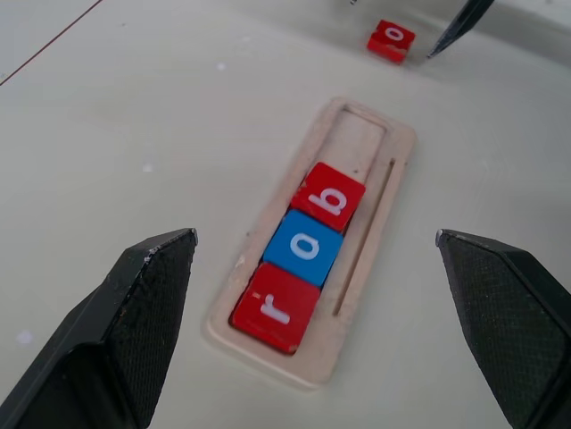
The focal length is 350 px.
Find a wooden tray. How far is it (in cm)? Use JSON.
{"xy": [359, 142], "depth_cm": 21.6}
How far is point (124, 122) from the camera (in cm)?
19.7
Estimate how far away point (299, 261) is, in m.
0.168
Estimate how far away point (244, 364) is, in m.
0.150
